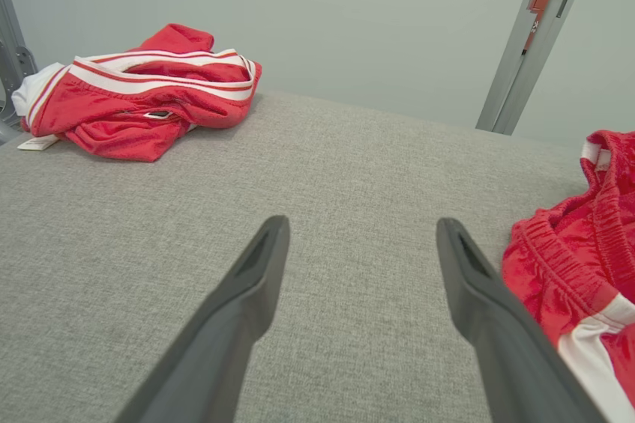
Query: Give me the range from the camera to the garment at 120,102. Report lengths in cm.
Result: 28.7
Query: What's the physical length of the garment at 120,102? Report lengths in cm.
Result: 19.5
